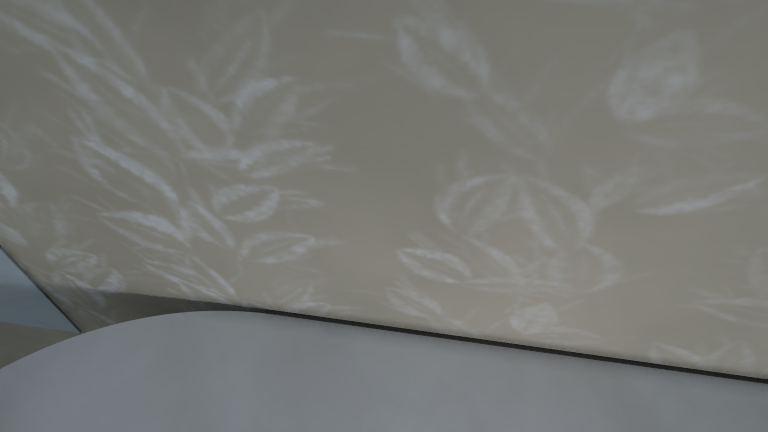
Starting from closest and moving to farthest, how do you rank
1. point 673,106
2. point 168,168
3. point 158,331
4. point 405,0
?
point 405,0 → point 673,106 → point 168,168 → point 158,331

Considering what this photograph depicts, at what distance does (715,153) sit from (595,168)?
137 mm

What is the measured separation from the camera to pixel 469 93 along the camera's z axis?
28.11 inches

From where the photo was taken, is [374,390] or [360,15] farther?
[374,390]

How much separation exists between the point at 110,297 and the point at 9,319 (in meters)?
0.398

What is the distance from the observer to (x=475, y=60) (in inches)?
26.51

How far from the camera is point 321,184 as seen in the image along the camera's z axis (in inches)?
35.52

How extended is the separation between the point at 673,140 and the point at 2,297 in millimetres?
1454

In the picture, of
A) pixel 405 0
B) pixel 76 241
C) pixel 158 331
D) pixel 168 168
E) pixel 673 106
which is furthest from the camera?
pixel 158 331

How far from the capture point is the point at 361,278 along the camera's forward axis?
3.679ft

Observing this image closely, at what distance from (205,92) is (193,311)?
71.7cm

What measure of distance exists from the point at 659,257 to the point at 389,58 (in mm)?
535

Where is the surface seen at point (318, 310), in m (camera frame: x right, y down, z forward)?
(-0.135, 0.195, 1.261)

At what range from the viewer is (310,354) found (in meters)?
1.234

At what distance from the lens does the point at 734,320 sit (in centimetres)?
105.1

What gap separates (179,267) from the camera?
1.192 m

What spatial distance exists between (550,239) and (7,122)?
82.0 centimetres

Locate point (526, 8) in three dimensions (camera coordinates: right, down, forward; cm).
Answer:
(14.2, -20.7, 61.1)

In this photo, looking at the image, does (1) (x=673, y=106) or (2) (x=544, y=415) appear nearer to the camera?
(1) (x=673, y=106)

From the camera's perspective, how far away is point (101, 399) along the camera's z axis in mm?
1177

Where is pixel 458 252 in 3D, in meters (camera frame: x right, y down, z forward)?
(0.122, 0.060, 1.001)

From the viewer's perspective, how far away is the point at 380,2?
63.0cm
